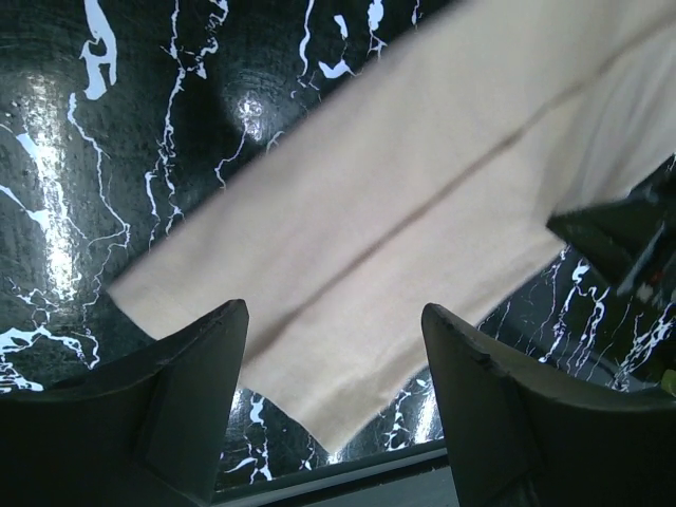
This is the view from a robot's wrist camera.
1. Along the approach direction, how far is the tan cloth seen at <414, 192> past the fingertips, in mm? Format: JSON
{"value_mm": 120}
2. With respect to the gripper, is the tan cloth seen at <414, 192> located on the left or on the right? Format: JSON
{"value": "right"}
